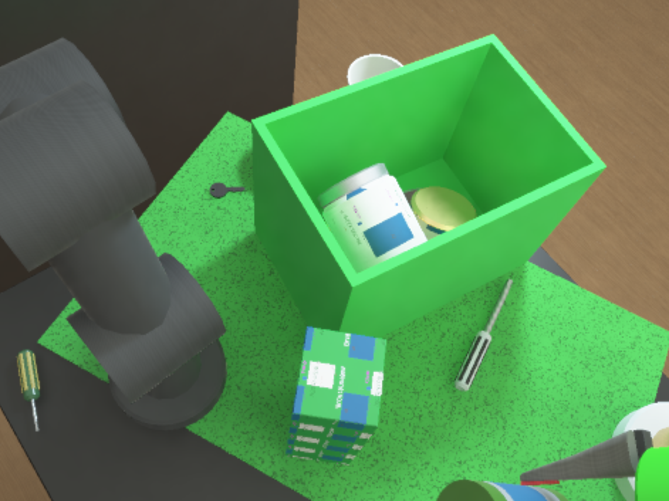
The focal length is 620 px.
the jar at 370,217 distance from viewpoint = 24.4 inches
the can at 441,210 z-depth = 29.7 inches
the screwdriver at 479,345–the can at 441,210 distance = 6.7 inches
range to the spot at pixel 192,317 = 21.1 inches
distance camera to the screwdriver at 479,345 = 29.0 inches
